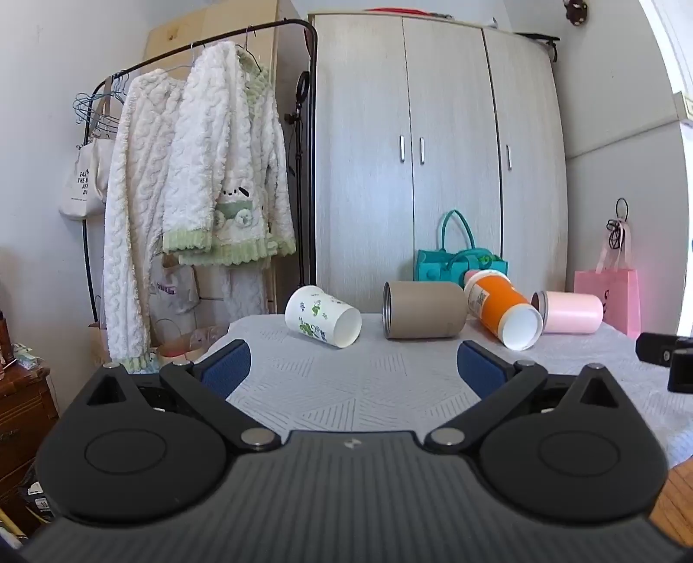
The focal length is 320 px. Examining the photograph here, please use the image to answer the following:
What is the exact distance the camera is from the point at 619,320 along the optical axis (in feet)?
2.40

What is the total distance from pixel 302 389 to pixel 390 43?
48.15 inches

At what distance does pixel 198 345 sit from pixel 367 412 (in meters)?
0.92

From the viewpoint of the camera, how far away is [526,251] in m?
1.13

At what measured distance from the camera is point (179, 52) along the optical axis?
82.4 centimetres

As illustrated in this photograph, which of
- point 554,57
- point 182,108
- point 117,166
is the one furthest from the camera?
point 554,57

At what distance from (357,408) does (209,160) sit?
0.64m

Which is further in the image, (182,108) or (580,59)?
(580,59)

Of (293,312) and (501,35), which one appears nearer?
(293,312)

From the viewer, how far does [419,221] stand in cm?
110.6

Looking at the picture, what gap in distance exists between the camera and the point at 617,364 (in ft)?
0.90

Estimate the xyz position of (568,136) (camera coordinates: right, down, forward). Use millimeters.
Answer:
(934, -559, 1078)

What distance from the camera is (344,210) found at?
1.09m

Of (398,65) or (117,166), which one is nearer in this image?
(117,166)

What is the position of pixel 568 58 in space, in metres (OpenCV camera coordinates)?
(0.927, -0.888, 0.922)

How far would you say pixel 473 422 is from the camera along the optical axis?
6.5 cm

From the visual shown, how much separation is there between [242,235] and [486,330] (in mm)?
611

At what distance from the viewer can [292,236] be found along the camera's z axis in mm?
1046

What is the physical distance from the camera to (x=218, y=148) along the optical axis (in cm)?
68.3

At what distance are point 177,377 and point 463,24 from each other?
1.48 meters

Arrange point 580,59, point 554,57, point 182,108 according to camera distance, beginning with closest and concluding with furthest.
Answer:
point 182,108
point 580,59
point 554,57

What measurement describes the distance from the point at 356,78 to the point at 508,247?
0.84 meters

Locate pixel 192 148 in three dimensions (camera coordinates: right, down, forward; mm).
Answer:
(-359, -266, 635)
